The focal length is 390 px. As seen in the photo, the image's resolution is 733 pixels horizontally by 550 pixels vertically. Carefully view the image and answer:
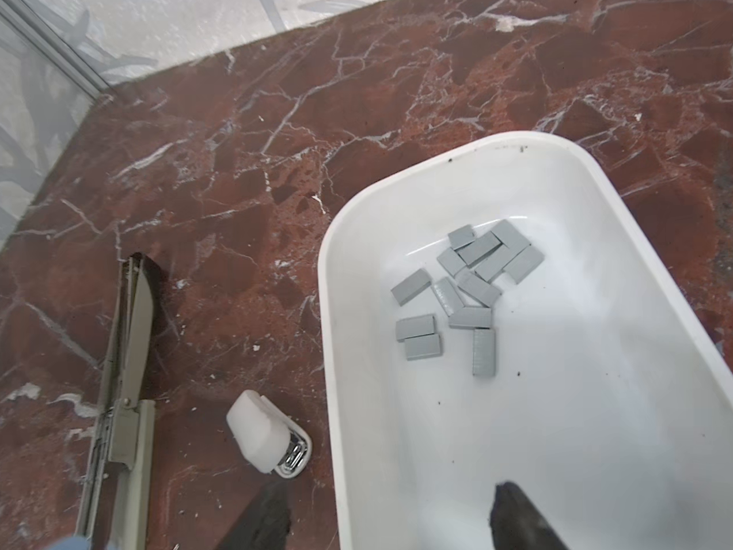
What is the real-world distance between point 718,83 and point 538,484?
0.931 feet

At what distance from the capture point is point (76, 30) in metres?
0.651

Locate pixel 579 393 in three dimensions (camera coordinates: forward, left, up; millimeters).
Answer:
(209, -118, -61)

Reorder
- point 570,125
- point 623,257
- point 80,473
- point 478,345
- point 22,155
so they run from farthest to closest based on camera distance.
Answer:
point 22,155
point 80,473
point 570,125
point 478,345
point 623,257

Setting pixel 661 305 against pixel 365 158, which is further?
pixel 365 158

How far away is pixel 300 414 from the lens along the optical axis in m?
0.275

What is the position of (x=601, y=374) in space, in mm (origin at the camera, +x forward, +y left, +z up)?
(209, -131, -52)

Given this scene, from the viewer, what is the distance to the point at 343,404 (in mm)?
197

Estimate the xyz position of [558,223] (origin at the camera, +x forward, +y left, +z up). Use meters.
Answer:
(0.247, -0.125, 0.031)

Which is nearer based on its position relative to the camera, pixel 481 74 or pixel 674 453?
pixel 674 453

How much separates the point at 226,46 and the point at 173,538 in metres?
0.584

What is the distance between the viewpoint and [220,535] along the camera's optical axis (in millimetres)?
258

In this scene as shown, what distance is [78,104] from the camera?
2.355 ft

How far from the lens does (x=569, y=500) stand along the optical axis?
0.625 ft

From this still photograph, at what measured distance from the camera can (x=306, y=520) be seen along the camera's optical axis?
0.790 ft

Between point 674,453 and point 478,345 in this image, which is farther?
point 478,345

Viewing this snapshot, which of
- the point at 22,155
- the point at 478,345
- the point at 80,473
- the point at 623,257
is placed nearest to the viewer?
the point at 623,257

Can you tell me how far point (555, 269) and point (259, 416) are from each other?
0.206 meters

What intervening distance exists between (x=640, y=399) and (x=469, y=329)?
0.097m

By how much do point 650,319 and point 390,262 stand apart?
16.5cm

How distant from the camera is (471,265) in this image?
266mm

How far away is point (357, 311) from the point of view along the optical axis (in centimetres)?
25.4

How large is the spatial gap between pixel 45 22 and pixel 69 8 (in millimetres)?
63
